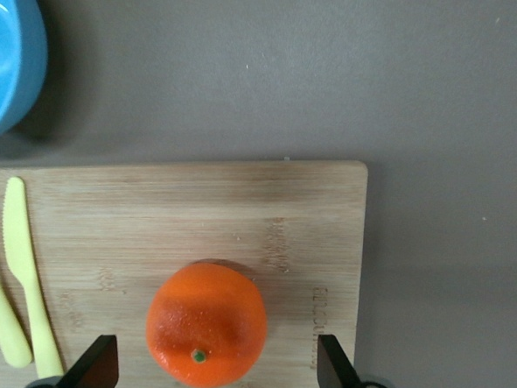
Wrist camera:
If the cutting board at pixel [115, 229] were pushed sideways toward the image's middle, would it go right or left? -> Right.
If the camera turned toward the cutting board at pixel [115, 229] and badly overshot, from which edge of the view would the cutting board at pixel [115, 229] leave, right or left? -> Right.
